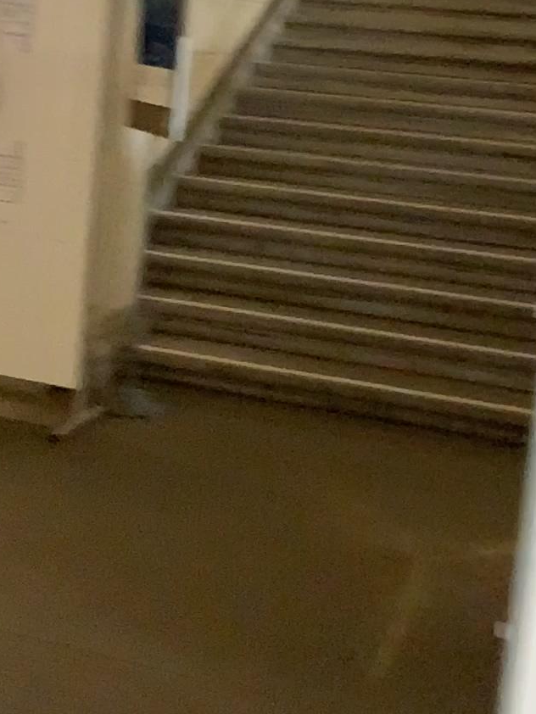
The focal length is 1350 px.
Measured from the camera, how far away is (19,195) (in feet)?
15.9

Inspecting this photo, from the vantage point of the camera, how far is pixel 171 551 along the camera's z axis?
391 centimetres

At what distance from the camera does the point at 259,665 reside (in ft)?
10.8

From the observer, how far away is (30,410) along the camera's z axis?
494 centimetres

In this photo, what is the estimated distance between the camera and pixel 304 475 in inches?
185

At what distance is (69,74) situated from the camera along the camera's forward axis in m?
4.68

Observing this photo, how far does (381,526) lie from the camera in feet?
14.2

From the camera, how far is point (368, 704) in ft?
10.5
